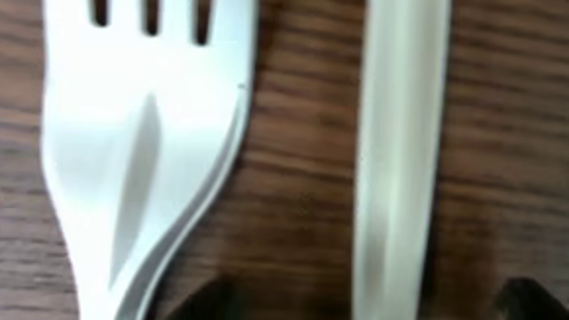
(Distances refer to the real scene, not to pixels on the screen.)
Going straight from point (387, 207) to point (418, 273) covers 1.2 cm.
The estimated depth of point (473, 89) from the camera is 9.0 cm.
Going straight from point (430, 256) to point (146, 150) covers 4.6 cm.
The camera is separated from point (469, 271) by 10.1 cm.
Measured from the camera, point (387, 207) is 9.4 cm away.
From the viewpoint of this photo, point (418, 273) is 9.7 cm away.
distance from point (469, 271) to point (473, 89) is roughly 3.0 cm
